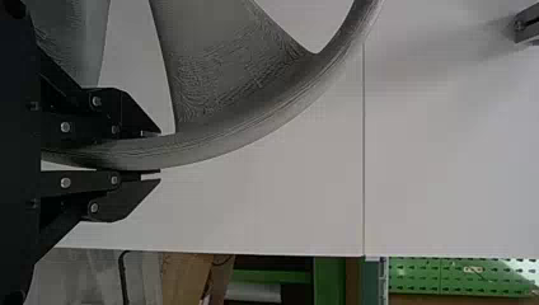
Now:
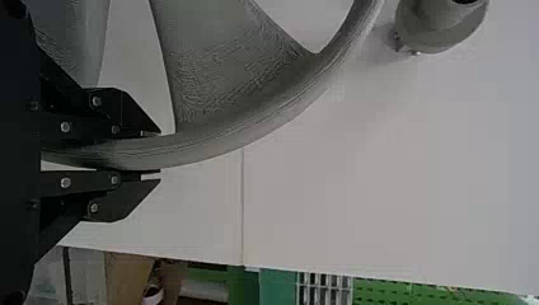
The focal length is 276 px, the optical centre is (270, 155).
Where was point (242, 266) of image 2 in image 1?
[363, 256]
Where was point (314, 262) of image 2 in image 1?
[436, 246]
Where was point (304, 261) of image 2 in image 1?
[426, 246]
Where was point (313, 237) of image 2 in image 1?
[435, 222]
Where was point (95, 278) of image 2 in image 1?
[152, 286]
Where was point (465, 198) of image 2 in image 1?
out of view
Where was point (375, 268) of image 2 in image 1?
[496, 248]
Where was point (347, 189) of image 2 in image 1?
[468, 176]
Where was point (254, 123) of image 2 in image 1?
moved
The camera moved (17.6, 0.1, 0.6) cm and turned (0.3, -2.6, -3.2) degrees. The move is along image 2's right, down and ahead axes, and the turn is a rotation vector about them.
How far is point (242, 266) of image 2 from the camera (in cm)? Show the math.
Same point in image 1: (363, 256)
Lens distortion: small
Without the rotation = (363, 256) rotated by (-0.3, 2.6, 3.2) degrees = (371, 265)
Parallax in x = 371 − 242 = 129 px
Pixels from centre = 371 − 270 = 101 px
Depth = (focal length × move right − pixels from centre × move ahead) / parallax = (276 × 17.6 − 101 × 0.6) / 129 = (4857.6 − 60.6) / 129 = 4797 / 129 = 37.2 cm
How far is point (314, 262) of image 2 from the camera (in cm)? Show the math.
Same point in image 1: (436, 246)
Lens distortion: small
Without the rotation = (436, 246) rotated by (-0.3, 2.6, 3.2) degrees = (448, 260)
Parallax in x = 448 − 314 = 134 px
Pixels from centre = 448 − 270 = 178 px
Depth = (focal length × move right − pixels from centre × move ahead) / parallax = (276 × 17.6 − 178 × 0.6) / 134 = (4857.6 − 106.8) / 134 = 4750.8 / 134 = 35.5 cm
